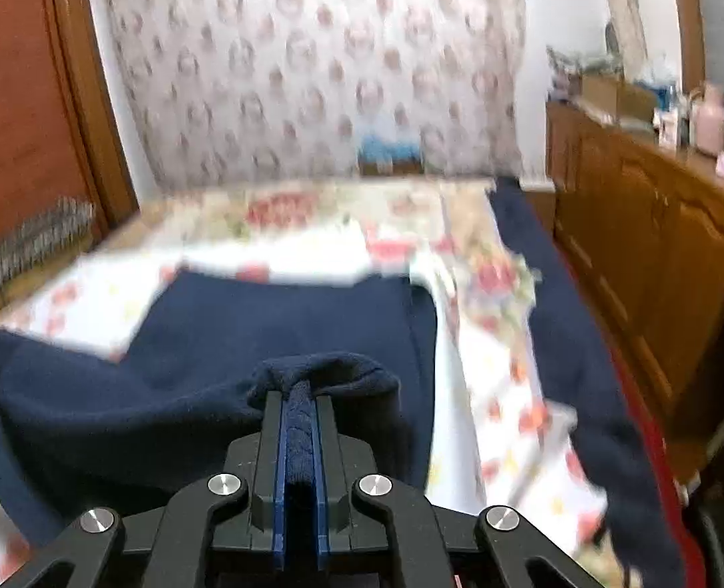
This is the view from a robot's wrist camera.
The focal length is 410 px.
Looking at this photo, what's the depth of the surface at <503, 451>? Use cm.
45.6
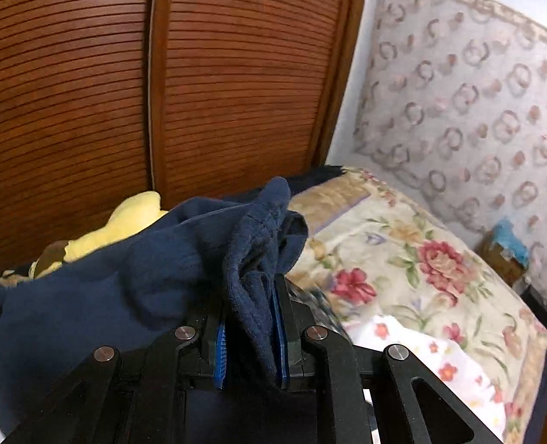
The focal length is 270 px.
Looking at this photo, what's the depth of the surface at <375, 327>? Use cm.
61.8
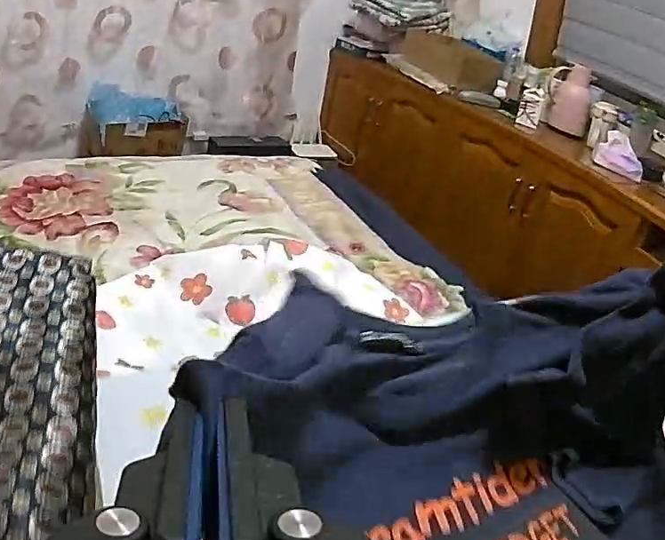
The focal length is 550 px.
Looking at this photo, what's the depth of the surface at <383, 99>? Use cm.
206.0
